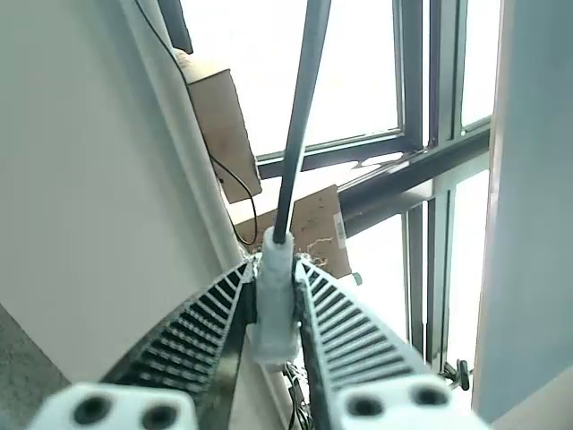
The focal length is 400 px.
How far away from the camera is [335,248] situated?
2.206ft

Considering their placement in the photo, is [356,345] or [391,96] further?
[391,96]

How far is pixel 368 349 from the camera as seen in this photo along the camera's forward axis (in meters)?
0.089

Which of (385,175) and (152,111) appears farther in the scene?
(385,175)

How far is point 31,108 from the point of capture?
38.7 cm

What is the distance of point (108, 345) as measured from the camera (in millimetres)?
523

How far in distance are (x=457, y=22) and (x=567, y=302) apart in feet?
2.423

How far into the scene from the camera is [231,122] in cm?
53.9

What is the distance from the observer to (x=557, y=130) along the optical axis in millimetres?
746

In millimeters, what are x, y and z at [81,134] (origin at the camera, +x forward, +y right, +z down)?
(417, -210, -84)

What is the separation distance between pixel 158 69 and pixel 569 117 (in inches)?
28.60

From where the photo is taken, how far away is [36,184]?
0.414m

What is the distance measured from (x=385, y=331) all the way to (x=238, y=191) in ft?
1.666

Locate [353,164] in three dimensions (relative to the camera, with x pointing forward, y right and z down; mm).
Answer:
(861, 142, -111)

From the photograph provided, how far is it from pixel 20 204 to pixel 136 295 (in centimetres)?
17.2

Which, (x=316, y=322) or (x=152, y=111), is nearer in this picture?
(x=316, y=322)

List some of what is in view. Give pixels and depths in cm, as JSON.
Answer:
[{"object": "white plug", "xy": [273, 323], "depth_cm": 12.7}]

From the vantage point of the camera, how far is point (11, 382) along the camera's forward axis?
0.439m
